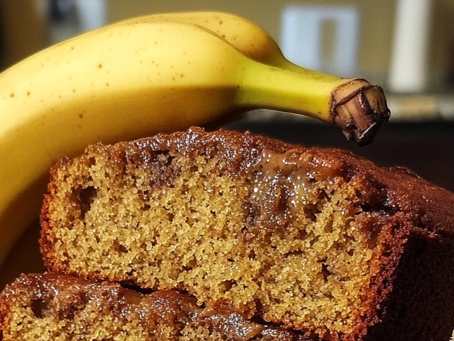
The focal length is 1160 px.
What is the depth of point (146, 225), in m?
0.29
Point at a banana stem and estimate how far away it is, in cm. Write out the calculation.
Position in the image: (315, 97)
Opposite edges: (242, 78), (388, 116)
Size in the image = √((388 − 242)² + (116 − 78)²) = 151 px
True size ≈ 3.6 cm
Depth = focal length × true size ÷ size in the image = 1160 × 3.6 ÷ 151 = 27.7 cm
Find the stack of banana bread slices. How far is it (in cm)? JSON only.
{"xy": [198, 327], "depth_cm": 27.7}
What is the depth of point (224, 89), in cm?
28.2
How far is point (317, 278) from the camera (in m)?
0.27
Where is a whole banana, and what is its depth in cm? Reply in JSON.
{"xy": [3, 198], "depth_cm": 29.6}
